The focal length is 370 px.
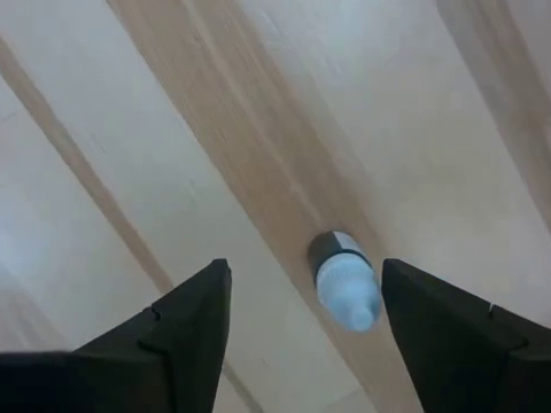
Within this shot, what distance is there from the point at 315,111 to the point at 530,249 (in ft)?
0.304

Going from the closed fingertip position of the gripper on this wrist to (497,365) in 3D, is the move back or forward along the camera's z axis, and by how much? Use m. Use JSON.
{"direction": "back", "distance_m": 0.048}

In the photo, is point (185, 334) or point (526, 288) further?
point (526, 288)

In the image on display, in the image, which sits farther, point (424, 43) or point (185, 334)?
point (424, 43)

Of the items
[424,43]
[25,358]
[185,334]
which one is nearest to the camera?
[25,358]

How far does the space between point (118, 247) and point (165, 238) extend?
0.018 m

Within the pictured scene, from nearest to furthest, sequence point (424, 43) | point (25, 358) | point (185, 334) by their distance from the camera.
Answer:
point (25, 358)
point (185, 334)
point (424, 43)

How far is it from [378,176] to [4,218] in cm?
13.3

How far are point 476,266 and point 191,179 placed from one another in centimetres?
10.7

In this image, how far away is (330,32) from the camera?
120 mm

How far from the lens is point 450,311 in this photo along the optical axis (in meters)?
0.073

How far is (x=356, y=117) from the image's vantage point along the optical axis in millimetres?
125

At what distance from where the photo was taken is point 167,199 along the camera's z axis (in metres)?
0.130

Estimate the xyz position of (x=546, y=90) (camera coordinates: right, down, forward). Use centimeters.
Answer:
(9.0, -3.9, 12.4)

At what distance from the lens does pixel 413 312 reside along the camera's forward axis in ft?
0.287

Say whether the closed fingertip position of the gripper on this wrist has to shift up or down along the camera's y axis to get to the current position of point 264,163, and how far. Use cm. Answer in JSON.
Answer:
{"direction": "up", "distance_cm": 3.4}

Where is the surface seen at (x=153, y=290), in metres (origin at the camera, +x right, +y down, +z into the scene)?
(-0.045, 0.031, 0.137)

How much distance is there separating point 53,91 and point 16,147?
0.024 m

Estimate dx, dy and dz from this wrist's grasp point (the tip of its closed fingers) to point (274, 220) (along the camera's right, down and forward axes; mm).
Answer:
(-10, -14, 23)

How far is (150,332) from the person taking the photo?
65 mm

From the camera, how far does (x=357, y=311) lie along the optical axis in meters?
0.098

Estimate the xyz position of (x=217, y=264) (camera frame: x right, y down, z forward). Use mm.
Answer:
(-16, 16, 102)

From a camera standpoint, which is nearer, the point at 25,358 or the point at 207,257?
the point at 25,358

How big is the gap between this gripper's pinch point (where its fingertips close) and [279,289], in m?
0.031

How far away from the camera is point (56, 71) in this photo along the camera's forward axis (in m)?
0.122

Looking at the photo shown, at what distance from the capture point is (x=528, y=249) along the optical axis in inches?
5.30

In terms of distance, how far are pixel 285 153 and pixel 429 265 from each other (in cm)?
6.6
